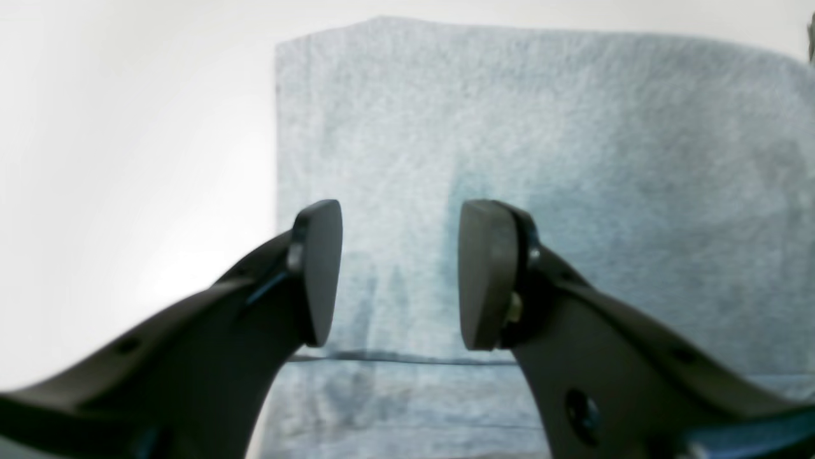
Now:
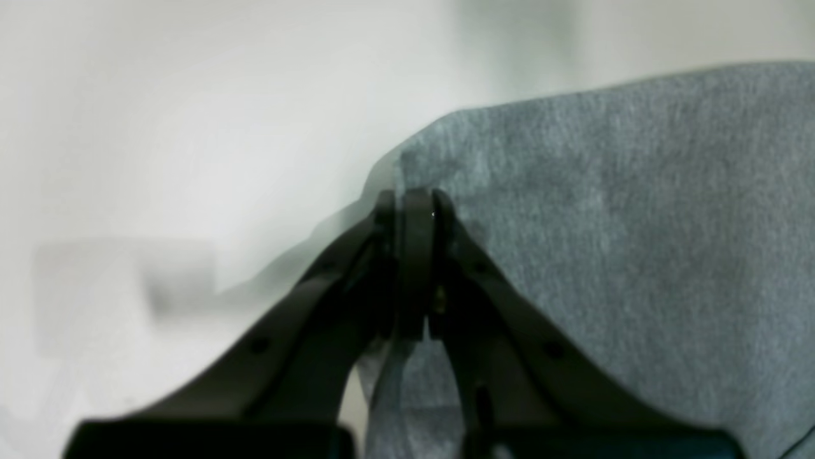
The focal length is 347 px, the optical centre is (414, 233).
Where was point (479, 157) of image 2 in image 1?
[387, 34]
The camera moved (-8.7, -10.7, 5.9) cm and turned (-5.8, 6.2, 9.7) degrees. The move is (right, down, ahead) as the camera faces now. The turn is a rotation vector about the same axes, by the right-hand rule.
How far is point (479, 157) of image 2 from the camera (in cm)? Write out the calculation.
In image 1: (387, 34)
Lens distortion: small
Corrected for the turn = (387, 34) rotated by (5.8, -6.2, -9.7) degrees = (306, -9)
Shift in x = 306 - 479 = -173 px
Pixels from centre = 306 - 414 = -108 px
Depth = (focal length × move right - pixels from centre × move ahead) / shift = (347 × (-8.7) - (-108) × 5.9) / (-173) = (-3018.9 - (-637.2)) / (-173) = -2381.7 / (-173) = 13.8 cm
